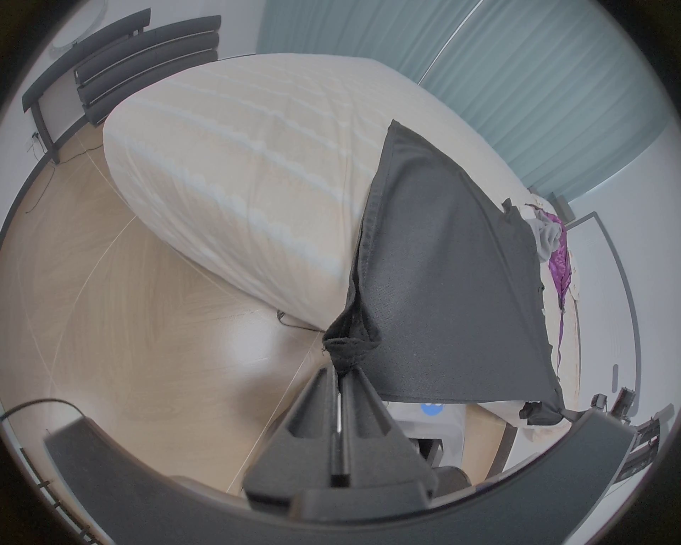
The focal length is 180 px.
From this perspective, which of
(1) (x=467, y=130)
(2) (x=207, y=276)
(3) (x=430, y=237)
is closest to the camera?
(3) (x=430, y=237)

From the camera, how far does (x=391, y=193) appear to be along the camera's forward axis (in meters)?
0.207

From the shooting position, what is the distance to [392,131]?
293 mm

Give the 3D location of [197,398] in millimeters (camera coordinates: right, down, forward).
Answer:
(-366, 323, 337)

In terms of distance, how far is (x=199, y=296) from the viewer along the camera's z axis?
43.4 cm

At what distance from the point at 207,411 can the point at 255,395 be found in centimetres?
13.7

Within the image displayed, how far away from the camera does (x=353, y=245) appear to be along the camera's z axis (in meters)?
0.181

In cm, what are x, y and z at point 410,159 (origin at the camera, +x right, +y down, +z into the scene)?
(11.7, -18.8, 26.8)

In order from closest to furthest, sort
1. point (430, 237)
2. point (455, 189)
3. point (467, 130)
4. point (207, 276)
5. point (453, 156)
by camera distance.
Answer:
point (430, 237), point (455, 189), point (453, 156), point (207, 276), point (467, 130)

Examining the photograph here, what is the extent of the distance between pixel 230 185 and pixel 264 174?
3.7 cm

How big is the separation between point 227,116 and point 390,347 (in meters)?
0.339

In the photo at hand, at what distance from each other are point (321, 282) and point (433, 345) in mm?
126

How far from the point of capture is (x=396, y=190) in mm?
213

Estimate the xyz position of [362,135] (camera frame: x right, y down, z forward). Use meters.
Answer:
(0.037, -0.225, 0.262)

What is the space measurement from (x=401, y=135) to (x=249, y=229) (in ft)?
1.080

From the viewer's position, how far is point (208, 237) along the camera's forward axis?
197 mm

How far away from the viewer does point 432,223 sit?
0.210 metres

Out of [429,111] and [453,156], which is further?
[429,111]

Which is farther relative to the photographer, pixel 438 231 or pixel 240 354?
pixel 240 354

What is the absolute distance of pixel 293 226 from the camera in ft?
0.547

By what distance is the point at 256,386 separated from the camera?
410mm

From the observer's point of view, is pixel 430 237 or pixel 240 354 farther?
pixel 240 354

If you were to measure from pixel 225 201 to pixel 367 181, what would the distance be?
16.8 centimetres
